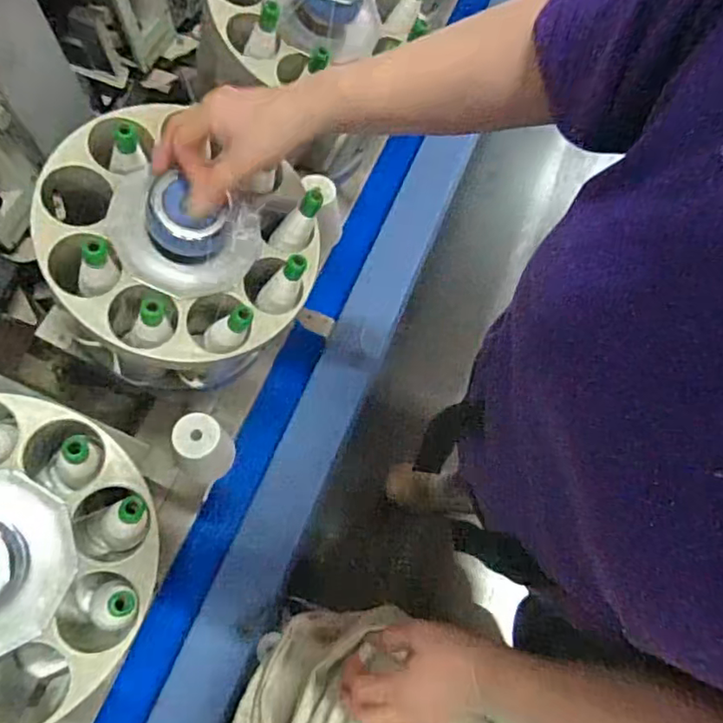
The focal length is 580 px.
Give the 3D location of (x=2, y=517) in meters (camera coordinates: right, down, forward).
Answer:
(-0.267, 0.116, 0.431)

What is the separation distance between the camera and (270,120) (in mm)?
441

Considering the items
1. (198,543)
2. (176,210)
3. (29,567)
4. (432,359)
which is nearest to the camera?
(29,567)

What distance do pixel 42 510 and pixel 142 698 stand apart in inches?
23.24

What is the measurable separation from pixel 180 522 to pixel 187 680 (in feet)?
0.851

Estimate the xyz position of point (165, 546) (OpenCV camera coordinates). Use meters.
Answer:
(-0.341, 0.321, 1.006)

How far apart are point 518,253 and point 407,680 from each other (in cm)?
126.5

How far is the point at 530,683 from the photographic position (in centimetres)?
41.0

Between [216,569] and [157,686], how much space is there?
181 millimetres

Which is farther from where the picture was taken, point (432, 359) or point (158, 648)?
point (432, 359)

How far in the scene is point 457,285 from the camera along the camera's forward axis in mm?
1544

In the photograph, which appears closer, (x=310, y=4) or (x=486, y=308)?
(x=310, y=4)

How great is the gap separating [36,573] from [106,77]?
0.670 m

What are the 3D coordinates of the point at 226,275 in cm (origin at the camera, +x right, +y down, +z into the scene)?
(-12.5, -8.0, 53.7)

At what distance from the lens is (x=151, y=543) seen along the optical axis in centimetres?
46.6

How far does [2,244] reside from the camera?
0.695 metres

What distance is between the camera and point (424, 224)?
1.465 meters

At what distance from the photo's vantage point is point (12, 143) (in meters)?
0.646

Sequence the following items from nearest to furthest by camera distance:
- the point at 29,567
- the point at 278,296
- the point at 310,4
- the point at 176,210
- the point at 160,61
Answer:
the point at 29,567 < the point at 176,210 < the point at 278,296 < the point at 310,4 < the point at 160,61

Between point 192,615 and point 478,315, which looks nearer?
point 192,615

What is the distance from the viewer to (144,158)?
1.764 ft

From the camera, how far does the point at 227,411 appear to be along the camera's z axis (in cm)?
108.7

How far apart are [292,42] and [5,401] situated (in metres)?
0.470
